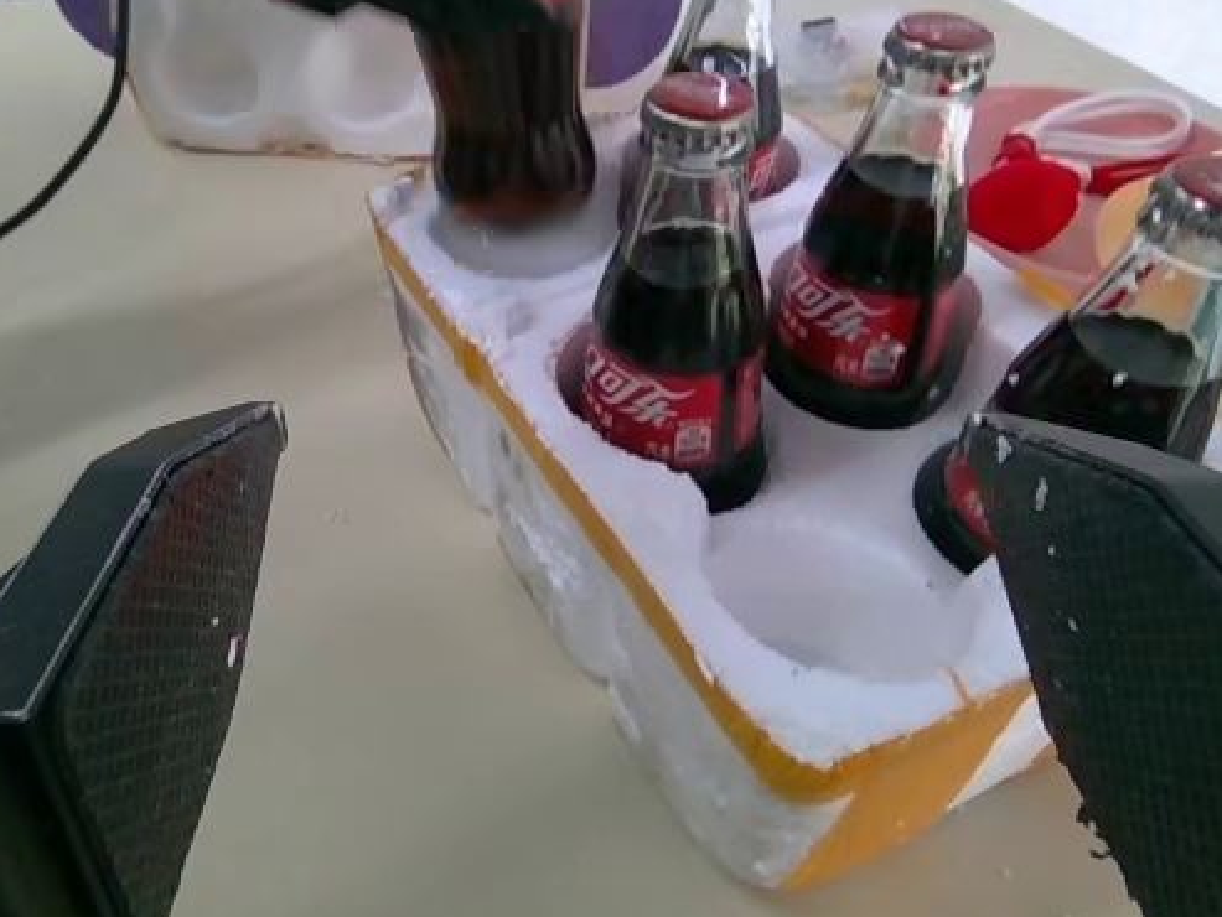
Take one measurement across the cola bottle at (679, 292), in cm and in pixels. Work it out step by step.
Real span ≈ 4.4 cm
Edge pixels: (598, 294), (762, 291)
Span in the image = sqrt((762 - 598)^2 + (294 - 291)^2) = 164 px
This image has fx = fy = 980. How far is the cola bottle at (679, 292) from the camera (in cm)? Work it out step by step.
Depth = focal length * real span / span in the image = 980 * 4.4 / 164 = 26.3 cm
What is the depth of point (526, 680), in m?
0.33
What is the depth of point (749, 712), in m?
0.21
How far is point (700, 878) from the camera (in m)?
0.28
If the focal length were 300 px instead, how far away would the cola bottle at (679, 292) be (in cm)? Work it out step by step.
Depth = focal length * real span / span in the image = 300 * 4.4 / 164 = 8.0 cm
